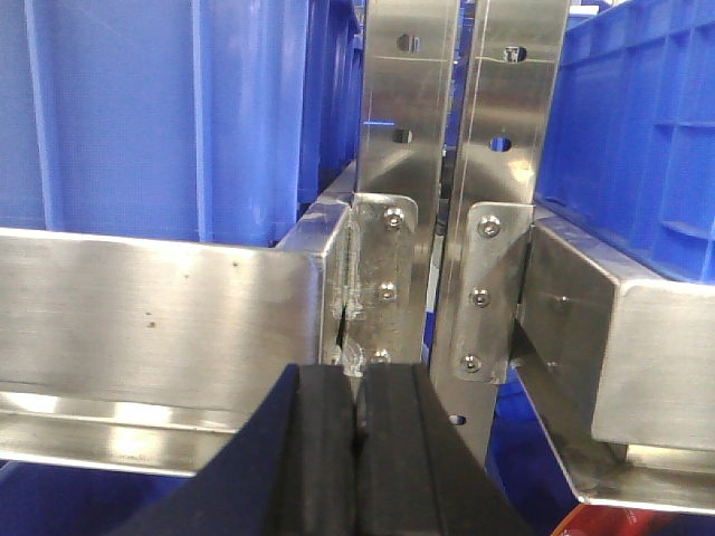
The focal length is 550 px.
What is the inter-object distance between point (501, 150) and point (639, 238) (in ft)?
0.299

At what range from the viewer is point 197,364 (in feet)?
0.713

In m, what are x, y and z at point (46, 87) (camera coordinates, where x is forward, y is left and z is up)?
(0.233, 0.125, 0.064)

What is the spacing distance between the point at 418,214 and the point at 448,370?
0.106 meters

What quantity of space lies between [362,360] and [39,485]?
619mm

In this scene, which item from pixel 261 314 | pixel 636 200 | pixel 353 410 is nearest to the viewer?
pixel 353 410

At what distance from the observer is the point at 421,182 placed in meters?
0.335

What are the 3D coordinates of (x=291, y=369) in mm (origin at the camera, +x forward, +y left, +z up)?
(109, 11, -25)

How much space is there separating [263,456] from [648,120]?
315mm

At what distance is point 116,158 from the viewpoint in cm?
24.5

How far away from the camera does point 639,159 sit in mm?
322

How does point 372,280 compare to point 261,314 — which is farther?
point 372,280

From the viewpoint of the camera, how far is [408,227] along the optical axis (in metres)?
0.342

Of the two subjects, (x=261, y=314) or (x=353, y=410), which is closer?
(x=353, y=410)

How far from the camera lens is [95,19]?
0.753 feet

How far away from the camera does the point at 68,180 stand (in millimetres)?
247

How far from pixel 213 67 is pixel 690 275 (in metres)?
0.229

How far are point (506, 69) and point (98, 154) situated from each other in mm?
206

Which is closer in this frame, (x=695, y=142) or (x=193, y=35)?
(x=193, y=35)

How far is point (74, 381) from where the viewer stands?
8.87 inches

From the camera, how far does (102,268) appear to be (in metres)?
0.216

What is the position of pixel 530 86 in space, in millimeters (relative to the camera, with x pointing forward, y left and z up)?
(301, -100, 84)

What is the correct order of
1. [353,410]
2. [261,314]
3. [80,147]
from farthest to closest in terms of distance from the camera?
[80,147], [261,314], [353,410]
